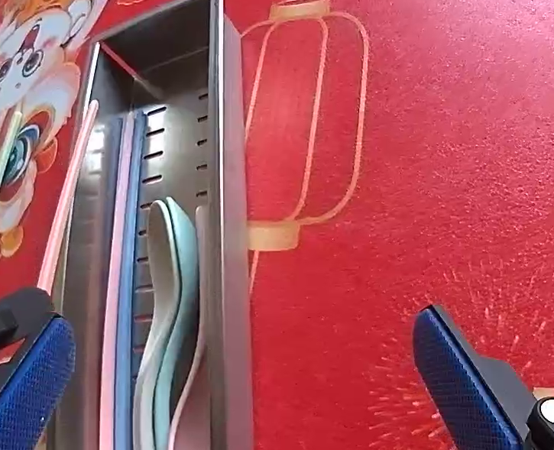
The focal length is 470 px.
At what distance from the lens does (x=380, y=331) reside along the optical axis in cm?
19.2

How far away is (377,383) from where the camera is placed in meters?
0.18

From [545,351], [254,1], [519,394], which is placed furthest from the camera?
[254,1]

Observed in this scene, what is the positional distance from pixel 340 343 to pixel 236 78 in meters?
0.14

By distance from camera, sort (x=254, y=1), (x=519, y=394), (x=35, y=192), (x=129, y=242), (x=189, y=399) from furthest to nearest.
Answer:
1. (x=35, y=192)
2. (x=254, y=1)
3. (x=129, y=242)
4. (x=189, y=399)
5. (x=519, y=394)

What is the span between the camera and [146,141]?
10.86 inches

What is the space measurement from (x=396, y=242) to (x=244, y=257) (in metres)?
0.07

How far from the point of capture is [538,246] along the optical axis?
6.96 inches

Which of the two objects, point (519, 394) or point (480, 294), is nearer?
point (519, 394)

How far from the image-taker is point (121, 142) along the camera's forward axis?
275 mm

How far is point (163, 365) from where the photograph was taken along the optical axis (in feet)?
0.66

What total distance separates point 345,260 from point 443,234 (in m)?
0.04

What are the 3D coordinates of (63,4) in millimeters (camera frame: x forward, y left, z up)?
(384, 203, 210)

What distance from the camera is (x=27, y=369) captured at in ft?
0.28

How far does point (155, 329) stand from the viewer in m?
0.21

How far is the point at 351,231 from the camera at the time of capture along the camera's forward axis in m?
0.21

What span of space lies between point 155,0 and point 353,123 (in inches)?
8.01

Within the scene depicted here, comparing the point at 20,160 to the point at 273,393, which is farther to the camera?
the point at 20,160

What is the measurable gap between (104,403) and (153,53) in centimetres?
21.3

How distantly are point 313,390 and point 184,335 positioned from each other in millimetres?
61

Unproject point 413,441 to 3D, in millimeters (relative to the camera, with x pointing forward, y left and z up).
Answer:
(171, -56, -88)

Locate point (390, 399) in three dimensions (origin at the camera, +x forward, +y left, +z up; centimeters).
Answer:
(18.1, -4.7, -7.1)

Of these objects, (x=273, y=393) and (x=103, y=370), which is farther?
(x=103, y=370)
